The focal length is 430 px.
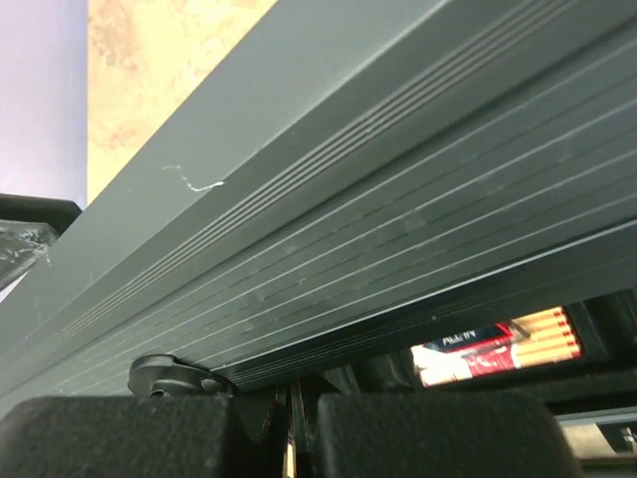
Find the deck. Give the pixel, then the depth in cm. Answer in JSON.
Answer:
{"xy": [499, 344], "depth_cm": 24.3}

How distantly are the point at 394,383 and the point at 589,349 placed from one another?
124 millimetres

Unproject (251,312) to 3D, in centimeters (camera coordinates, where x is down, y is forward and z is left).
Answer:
(1.5, 8.6, 1.4)

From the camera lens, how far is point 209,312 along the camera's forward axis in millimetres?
86

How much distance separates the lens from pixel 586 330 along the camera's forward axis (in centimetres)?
22.0

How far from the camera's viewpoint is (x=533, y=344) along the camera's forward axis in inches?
9.16

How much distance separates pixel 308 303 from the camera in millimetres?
84

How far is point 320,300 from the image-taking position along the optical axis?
83mm

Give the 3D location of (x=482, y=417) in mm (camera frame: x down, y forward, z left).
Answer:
(14, 33, -12)

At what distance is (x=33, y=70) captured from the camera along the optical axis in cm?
52.1

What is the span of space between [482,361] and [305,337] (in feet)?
0.625

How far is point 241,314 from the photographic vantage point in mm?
86

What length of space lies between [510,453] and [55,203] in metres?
0.276

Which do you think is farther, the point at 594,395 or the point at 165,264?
the point at 594,395

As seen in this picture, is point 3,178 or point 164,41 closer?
point 164,41

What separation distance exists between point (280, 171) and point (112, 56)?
1.810ft

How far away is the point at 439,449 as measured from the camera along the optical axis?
31mm

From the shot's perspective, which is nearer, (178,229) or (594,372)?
(178,229)

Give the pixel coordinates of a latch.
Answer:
(165, 376)
